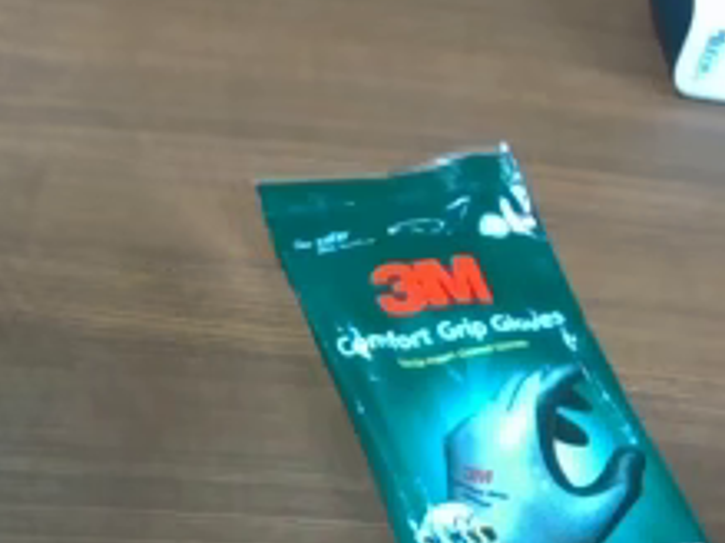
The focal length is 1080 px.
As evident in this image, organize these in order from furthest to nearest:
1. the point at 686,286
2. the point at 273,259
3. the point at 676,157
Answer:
the point at 676,157 → the point at 686,286 → the point at 273,259

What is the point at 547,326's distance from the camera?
0.504m

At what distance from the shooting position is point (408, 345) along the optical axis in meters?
0.479

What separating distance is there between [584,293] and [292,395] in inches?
6.49

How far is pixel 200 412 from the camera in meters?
0.452

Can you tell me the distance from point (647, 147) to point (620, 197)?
0.049 meters

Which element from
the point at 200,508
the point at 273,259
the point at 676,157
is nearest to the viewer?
the point at 200,508

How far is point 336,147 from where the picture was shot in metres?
0.579

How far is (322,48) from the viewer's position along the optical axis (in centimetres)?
63.4

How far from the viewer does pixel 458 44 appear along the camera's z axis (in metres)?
0.660

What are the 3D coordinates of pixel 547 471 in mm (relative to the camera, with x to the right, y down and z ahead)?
(75, 83, 445)

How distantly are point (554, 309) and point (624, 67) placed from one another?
0.747 feet

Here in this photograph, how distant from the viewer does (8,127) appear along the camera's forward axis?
1.785 ft

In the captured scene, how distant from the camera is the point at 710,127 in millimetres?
653

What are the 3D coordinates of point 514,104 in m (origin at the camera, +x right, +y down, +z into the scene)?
(0.086, -0.096, 0.634)

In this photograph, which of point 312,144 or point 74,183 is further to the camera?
point 312,144

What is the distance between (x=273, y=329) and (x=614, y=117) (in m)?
0.266

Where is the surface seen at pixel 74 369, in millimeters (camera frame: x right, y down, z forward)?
(-124, 42, 455)

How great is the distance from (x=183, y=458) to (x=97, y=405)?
0.144ft

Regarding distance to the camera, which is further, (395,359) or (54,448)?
(395,359)

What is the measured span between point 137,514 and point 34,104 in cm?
24.8

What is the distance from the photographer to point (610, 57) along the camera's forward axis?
2.232ft

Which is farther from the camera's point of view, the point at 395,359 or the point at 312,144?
the point at 312,144
